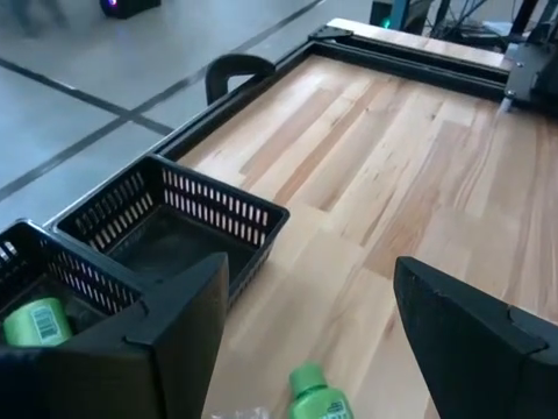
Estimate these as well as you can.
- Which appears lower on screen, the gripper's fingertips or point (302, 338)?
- Point (302, 338)
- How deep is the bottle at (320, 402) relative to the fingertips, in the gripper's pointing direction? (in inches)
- About 3.2 inches
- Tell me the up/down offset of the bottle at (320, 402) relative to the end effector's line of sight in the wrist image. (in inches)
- 5.3 inches down
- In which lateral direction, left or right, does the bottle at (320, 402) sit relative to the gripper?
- Right
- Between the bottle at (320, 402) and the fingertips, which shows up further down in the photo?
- The bottle at (320, 402)
